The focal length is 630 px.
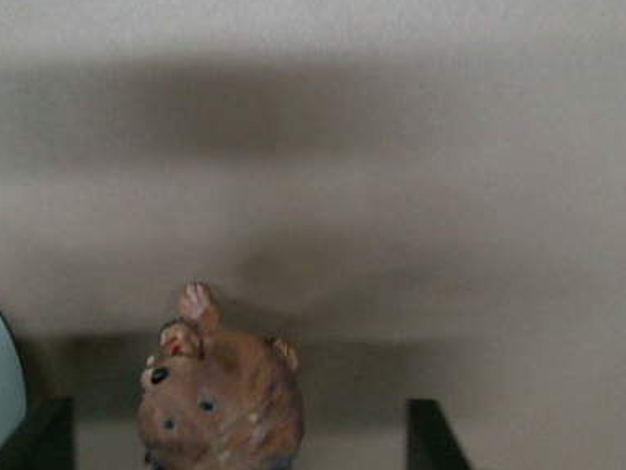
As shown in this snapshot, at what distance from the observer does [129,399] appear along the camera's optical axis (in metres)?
0.191

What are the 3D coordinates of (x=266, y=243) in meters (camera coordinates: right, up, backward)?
(-0.013, -0.002, -0.178)

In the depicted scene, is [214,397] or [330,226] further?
[330,226]

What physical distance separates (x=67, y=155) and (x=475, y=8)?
4.50 inches

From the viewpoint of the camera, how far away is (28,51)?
0.154 metres

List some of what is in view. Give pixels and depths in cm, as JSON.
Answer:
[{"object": "lion statue", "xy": [220, 426], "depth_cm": 11.7}]

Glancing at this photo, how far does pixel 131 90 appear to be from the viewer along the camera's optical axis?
0.160m

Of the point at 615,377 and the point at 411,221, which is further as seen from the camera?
the point at 615,377

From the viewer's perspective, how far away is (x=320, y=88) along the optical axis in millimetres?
165

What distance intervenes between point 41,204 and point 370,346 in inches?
4.04

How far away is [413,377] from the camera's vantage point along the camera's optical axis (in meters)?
0.197

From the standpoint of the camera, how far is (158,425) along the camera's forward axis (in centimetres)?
11.6

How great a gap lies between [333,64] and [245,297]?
70 millimetres

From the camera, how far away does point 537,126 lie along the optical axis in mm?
174

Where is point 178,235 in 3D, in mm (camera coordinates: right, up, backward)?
(-38, 0, -175)

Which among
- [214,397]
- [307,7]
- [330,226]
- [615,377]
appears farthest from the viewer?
[615,377]

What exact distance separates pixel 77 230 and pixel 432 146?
0.329ft

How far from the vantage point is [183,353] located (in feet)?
0.405
